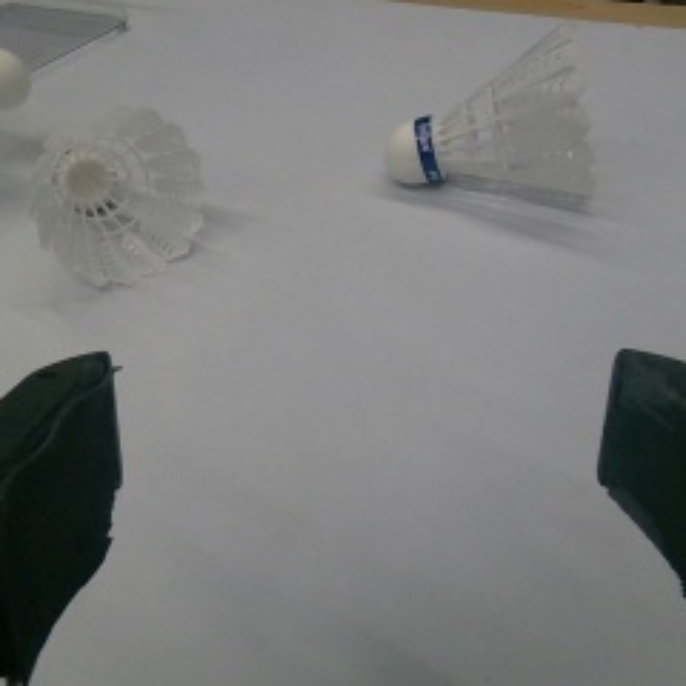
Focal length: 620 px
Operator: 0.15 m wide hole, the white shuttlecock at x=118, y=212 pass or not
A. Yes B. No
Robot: A
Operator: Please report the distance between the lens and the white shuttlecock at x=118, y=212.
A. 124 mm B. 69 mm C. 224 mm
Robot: C
